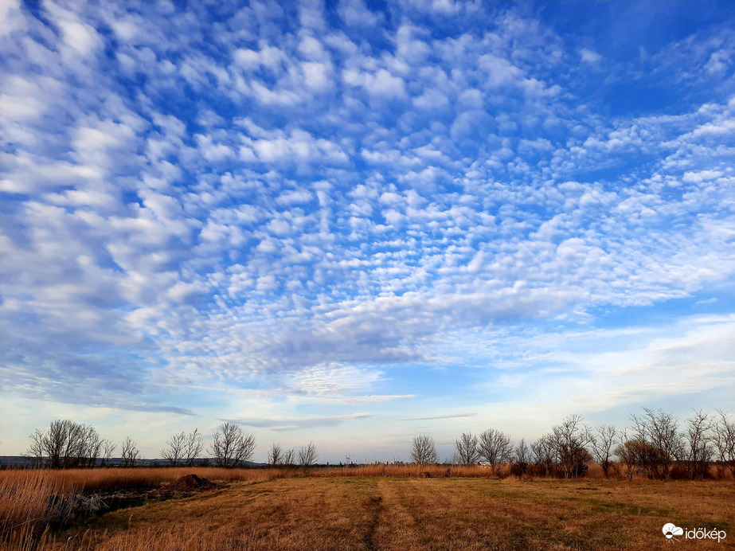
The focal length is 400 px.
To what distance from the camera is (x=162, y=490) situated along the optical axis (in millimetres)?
33344

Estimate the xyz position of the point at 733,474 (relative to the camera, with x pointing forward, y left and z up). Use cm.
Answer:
(3634, -3351, -1818)

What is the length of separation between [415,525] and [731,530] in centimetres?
1155

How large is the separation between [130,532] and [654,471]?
47.6 metres

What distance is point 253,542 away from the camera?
14.0 metres

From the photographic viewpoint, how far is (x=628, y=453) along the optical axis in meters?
44.2

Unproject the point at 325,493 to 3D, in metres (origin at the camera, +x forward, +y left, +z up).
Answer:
(29.59, 3.14, -16.23)

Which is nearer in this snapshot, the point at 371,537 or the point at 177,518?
the point at 371,537

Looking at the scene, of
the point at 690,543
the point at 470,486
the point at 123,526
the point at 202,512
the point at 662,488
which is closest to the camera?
the point at 690,543

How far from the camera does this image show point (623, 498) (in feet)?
77.6

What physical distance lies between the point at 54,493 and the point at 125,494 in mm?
12824

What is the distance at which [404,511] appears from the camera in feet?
68.9

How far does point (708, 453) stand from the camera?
39.4 metres

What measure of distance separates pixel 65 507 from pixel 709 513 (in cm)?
2970

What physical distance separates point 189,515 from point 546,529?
17477 millimetres

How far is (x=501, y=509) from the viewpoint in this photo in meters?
20.5

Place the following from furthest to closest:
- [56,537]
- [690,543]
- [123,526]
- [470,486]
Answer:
[470,486], [123,526], [56,537], [690,543]

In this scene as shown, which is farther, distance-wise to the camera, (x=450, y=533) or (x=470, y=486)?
(x=470, y=486)

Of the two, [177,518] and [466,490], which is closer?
[177,518]

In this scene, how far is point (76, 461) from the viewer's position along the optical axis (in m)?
61.4

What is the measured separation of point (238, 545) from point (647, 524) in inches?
620

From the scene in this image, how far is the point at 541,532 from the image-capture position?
15.6 metres

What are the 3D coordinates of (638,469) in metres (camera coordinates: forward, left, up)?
(42.94, -29.27, -20.96)
